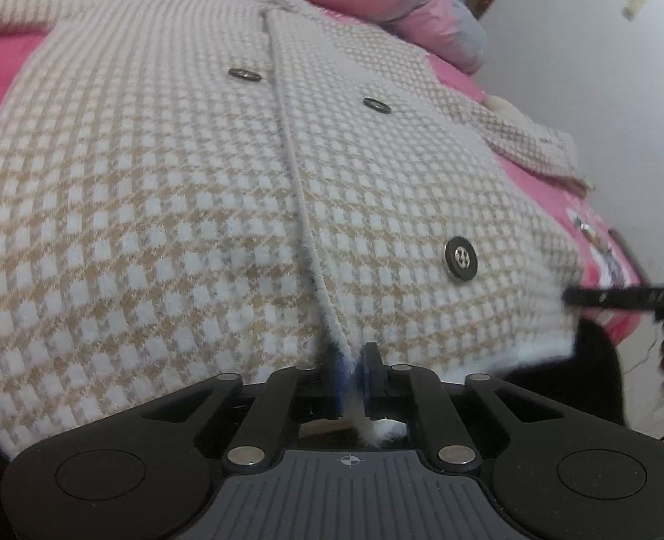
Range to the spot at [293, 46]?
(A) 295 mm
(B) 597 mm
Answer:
(A) 295 mm
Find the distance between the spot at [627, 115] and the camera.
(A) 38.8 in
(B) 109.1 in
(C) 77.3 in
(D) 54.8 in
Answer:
(A) 38.8 in
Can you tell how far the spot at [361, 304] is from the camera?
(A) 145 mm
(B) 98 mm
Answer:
(A) 145 mm
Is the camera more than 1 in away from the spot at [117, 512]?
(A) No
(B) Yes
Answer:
(B) Yes
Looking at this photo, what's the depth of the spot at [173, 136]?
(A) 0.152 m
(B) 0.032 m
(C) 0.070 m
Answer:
(A) 0.152 m
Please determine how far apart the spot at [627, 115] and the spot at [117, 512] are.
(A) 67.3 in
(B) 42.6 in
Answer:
(A) 67.3 in
